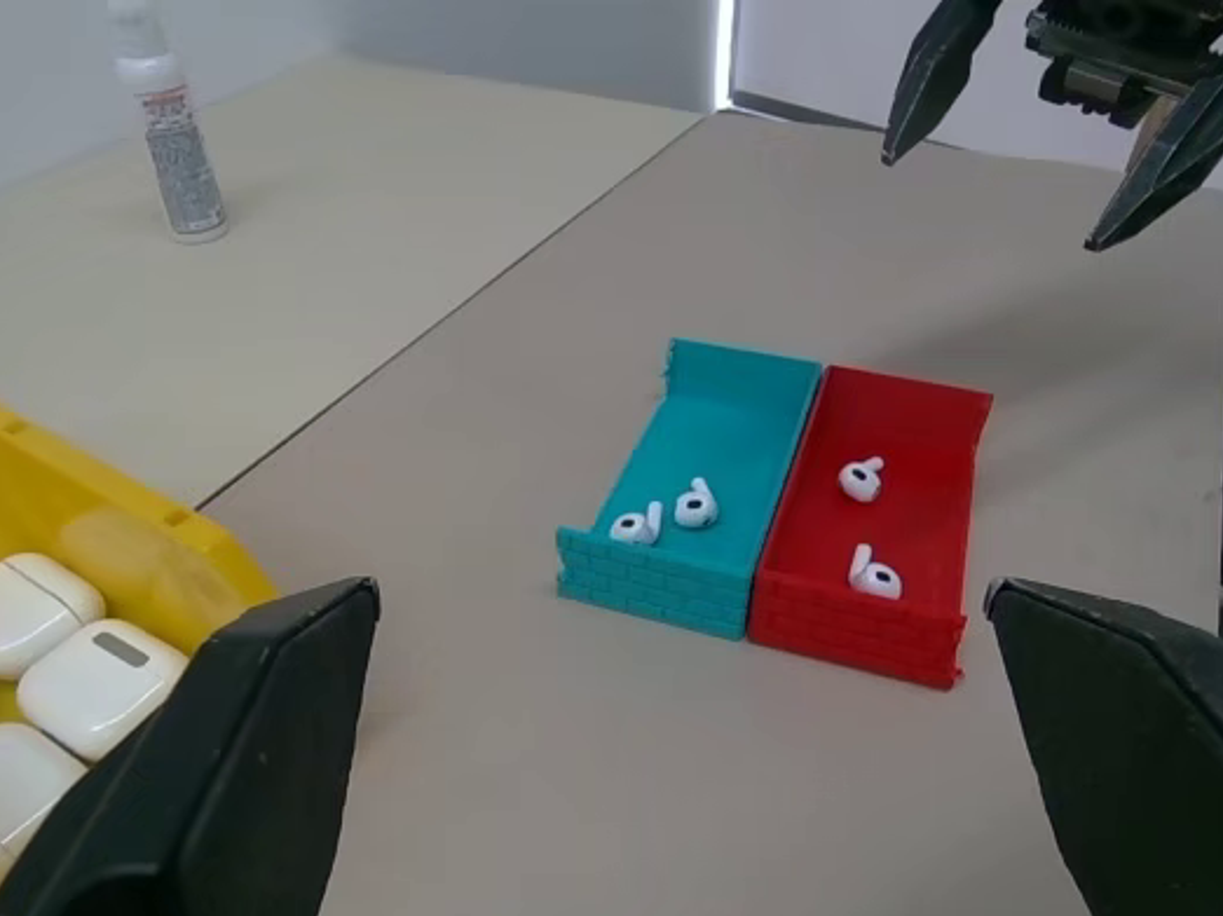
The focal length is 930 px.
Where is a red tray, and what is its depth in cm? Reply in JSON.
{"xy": [914, 422], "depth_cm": 39.0}
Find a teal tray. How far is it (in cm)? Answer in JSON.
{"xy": [727, 422], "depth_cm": 41.0}
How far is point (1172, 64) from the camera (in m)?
0.274
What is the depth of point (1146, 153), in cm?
25.9
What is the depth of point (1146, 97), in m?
0.281
